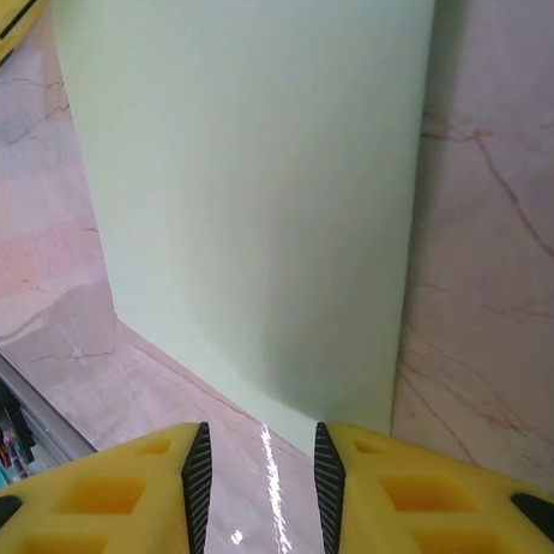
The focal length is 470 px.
Is the sheet at 262,194 inside 3 cm of the manipulator's finger tips? True or false?
Answer: false
